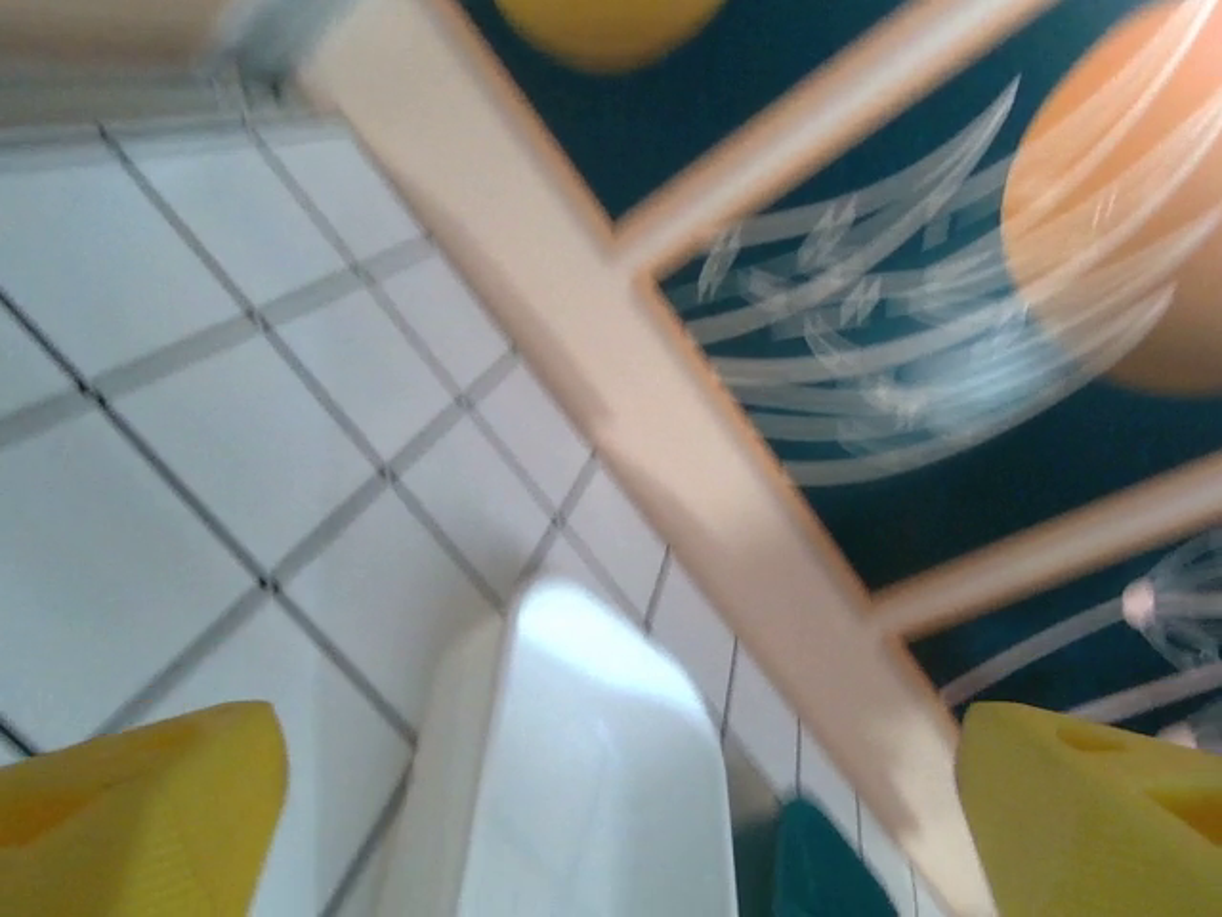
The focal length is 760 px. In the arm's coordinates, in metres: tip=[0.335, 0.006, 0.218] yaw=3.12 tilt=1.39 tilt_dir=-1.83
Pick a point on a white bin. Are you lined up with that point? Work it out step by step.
White bin: pixel (573, 765)
Where the gripper would land if it went straight down: below the picture
Offset right in the picture: about 0.222 m
Offset up in the picture: about 0.137 m
Picture right, in the arm's axes = (cos(yaw), sin(yaw)) = (cos(3.12), sin(3.12)) = (-1.000, 0.022)
Picture up, in the arm's axes = (-sin(yaw), cos(yaw)) = (-0.022, -1.000)
Move = offset right * picture right + offset up * picture up = 0.222 * (-1.000, 0.022) + 0.137 * (-0.022, -1.000) = (-0.225, -0.132) m
Target = tip + move = (0.335, 0.006) + (-0.225, -0.132) = (0.110, -0.126) m
Length of the move = sqrt((-0.225)^2 + (-0.132)^2) = 0.261 m
Lined up (within 0.02 m)? 0.261 >= 0.02, so no
